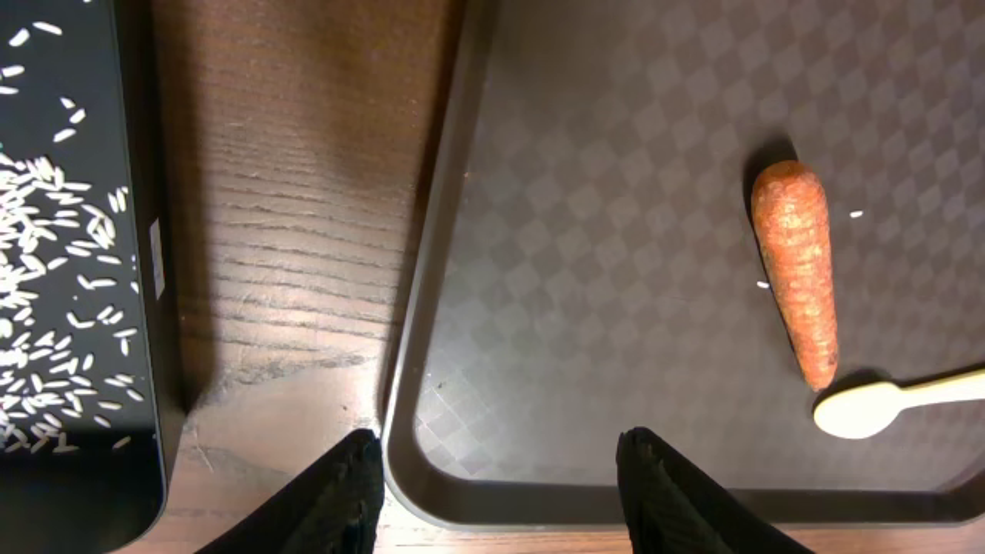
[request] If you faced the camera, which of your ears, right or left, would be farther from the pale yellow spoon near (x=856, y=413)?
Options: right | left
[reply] right
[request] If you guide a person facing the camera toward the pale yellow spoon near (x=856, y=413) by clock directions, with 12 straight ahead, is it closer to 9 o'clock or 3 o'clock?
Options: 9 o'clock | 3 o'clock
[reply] 9 o'clock
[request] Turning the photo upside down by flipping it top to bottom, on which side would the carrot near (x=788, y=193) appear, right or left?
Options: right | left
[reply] right
